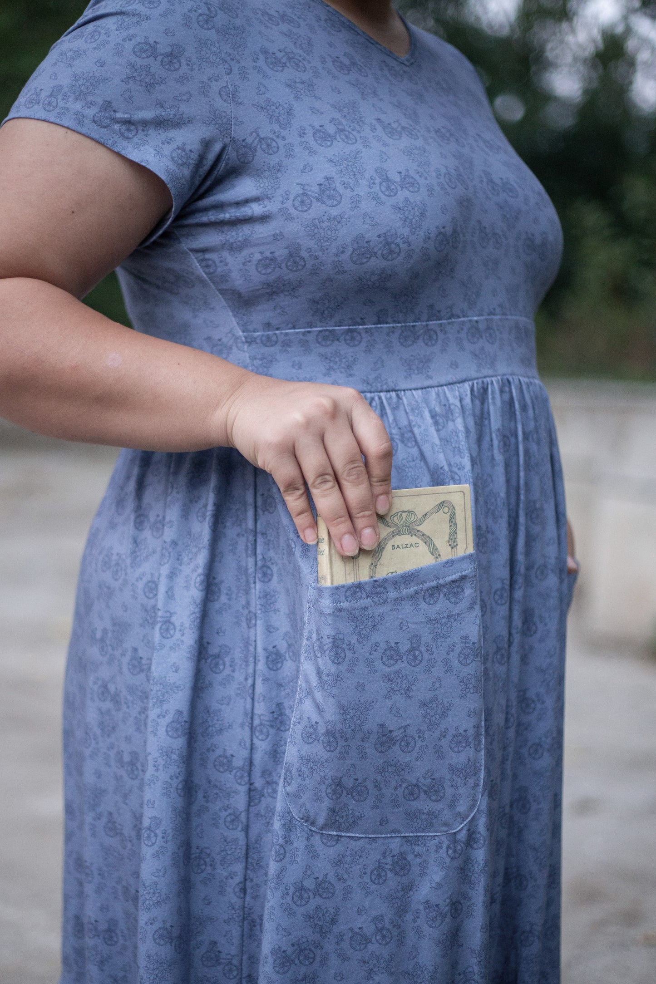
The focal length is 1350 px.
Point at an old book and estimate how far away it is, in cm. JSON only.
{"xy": [405, 536], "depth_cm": 89.3}
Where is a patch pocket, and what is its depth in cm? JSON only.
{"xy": [389, 705], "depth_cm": 89.3}
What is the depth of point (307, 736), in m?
0.88
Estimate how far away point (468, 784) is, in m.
0.92
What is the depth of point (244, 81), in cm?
89.2
